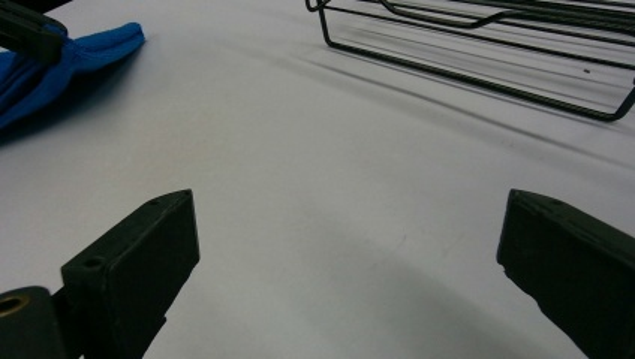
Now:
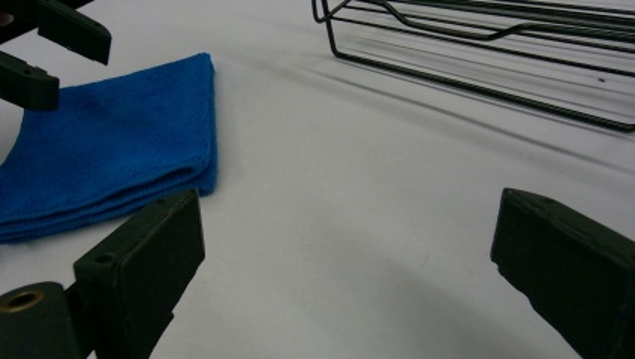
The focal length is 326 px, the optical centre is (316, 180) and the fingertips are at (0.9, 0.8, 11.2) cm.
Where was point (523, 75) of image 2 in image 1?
[510, 66]
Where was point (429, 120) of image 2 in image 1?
[416, 108]
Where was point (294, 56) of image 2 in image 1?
[288, 45]
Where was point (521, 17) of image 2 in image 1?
[505, 6]
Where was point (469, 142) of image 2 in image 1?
[454, 130]
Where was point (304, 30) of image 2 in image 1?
[301, 21]
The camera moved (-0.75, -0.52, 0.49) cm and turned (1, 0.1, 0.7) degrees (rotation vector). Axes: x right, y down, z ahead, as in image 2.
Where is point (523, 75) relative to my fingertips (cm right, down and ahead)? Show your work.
In image 1: (510, 66)
Lens distortion: small
With the camera's turn undone = (510, 66) rotated by (-1, -0.1, -0.7) degrees = (507, 70)
Shift in x = 507 - 523 = -16 px
Pixels from centre = 507 - 316 = 191 px
Depth = (focal length × move right - pixels from centre × move ahead) / shift = (326 × (-0.75) - 191 × 0.49) / (-16) = (-244.5 - 93.59) / (-16) = -338.09 / (-16) = 21.1 cm
Right of the camera ≈ 13.6 cm
Down from the camera ≈ -6.9 cm
Offset = (right, down, depth) - fingertips = (13.6, -6.9, 21.1) - (0.9, 0.8, 11.2) = (12.7, -7.7, 9.9) cm
Between the fingers? no
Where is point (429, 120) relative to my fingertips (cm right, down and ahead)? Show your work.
In image 1: (416, 108)
Lens distortion: small
With the camera's turn undone = (416, 108) rotated by (-1, -0.1, -0.7) degrees = (414, 113)
Shift in x = 414 - 429 = -15 px
Pixels from centre = 414 - 316 = 98 px
Depth = (focal length × move right - pixels from centre × move ahead) / shift = (326 × (-0.75) - 98 × 0.49) / (-15) = (-244.5 - 48.02) / (-15) = -292.52 / (-15) = 19.5 cm
Right of the camera = (x - centre x) × depth / focal length = (429 - 316) × 19.5 / 326 = 6.8 cm
Down from the camera = (y - centre y) × depth / focal length = (120 - 180) × 19.5 / 326 = -3.6 cm
Offset = (right, down, depth) - fingertips = (6.8, -3.6, 19.5) - (0.9, 0.8, 11.2) = (5.9, -4.4, 8.3) cm
Between the fingers? no
